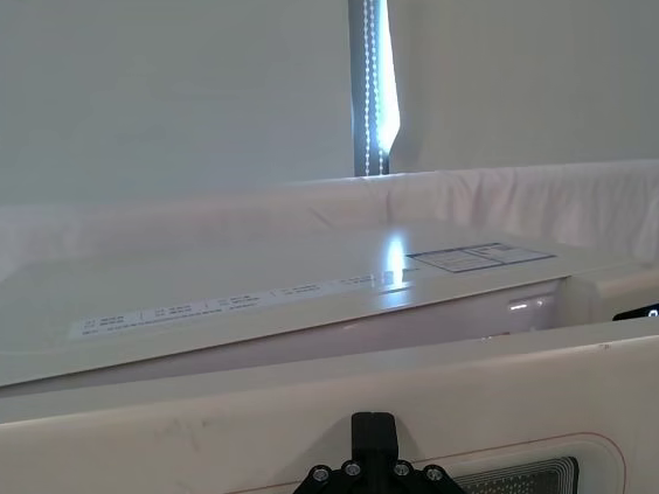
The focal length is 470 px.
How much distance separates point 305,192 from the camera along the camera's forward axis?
0.543 metres

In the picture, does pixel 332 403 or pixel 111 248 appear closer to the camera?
pixel 332 403

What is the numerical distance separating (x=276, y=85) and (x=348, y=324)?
2.023ft

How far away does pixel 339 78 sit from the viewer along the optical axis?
0.791 metres

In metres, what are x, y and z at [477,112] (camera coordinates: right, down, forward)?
(0.280, -0.254, 0.873)

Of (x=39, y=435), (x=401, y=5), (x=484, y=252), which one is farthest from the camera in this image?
(x=401, y=5)

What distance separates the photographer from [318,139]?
0.796 m

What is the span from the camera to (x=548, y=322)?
0.277 m

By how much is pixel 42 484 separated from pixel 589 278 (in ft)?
0.945

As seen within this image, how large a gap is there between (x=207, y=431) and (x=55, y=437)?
1.97 inches

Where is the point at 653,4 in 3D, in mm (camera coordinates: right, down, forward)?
(666, -500, 936)

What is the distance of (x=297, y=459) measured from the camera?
0.548ft

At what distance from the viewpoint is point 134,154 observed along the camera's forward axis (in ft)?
2.324

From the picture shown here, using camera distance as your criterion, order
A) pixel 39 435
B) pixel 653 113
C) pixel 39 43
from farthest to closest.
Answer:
pixel 653 113
pixel 39 43
pixel 39 435

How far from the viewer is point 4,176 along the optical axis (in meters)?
0.655

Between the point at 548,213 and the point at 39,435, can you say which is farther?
the point at 548,213

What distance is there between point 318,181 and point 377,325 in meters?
0.348

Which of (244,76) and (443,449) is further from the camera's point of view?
(244,76)

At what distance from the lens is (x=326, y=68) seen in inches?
30.78

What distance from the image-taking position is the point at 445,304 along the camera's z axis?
25.0 cm

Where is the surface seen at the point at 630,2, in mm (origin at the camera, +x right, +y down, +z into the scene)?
(606, -493, 919)

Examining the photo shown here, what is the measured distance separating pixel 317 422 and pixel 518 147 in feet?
2.881

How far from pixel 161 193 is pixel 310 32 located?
353 mm
